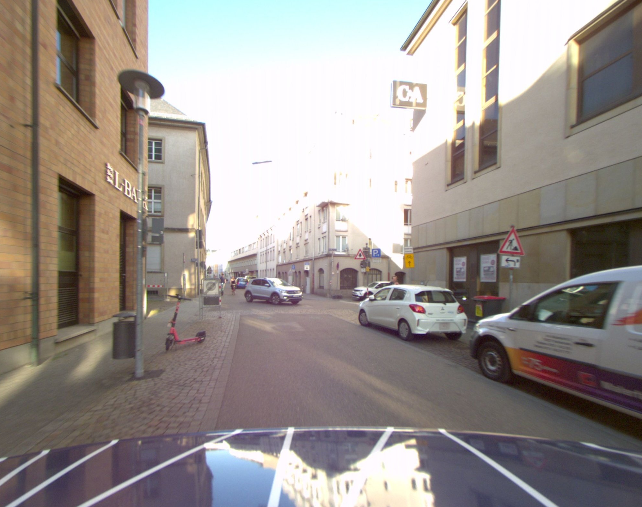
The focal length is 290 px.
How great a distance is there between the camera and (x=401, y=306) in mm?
8052

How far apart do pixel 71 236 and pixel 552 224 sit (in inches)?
453

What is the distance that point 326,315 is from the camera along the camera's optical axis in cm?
1382

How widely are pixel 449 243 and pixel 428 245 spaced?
134cm

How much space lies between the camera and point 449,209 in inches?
457

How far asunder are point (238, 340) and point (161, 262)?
16.8 metres

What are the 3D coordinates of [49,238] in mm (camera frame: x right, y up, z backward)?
(-5108, 289, -5033)

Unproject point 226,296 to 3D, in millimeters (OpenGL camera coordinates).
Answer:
(-8153, -3691, -23959)

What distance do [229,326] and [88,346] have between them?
4282mm

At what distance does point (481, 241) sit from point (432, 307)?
368cm

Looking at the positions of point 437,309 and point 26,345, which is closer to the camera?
point 26,345

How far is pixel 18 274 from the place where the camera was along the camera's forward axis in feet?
14.2

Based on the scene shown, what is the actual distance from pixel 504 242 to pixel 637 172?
2969mm

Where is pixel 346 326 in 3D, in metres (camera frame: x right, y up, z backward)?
(0.88, -2.70, -10.75)

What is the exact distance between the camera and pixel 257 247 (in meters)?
61.6

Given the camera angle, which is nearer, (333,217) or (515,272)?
(515,272)

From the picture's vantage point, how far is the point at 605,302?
3.59 meters

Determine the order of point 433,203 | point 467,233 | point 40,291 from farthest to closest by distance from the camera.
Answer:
point 433,203 → point 467,233 → point 40,291

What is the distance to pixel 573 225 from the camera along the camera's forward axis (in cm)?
737

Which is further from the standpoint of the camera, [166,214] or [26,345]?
[166,214]

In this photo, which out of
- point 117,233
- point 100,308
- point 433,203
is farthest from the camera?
point 433,203

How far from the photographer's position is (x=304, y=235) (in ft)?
106

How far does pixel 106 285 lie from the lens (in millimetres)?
7286
